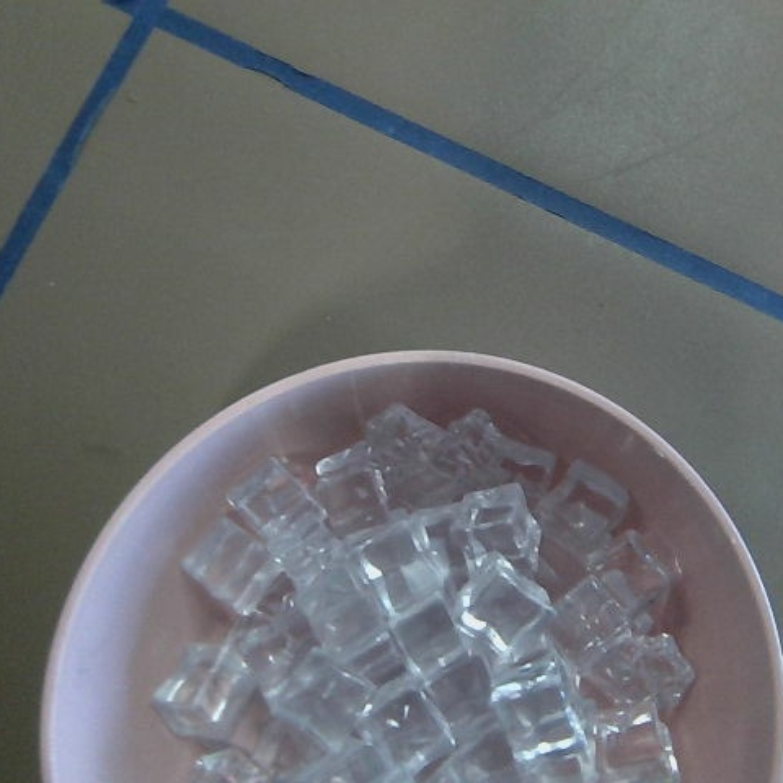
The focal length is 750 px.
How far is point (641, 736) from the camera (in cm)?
25.0
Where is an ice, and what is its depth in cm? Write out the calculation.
Pixel: (206, 694)
Edges: (178, 733), (237, 654)
Apparent span = √((237 - 178)² + (733 - 654)²) = 99 px
True span ≈ 3.2 cm
Distance from the camera = focal length × true span / apparent span = 750 × 3.2 / 99 = 24.2 cm
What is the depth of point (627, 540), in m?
0.26
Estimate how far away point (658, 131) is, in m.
0.32
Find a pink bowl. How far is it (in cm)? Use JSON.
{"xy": [129, 619], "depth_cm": 23.1}
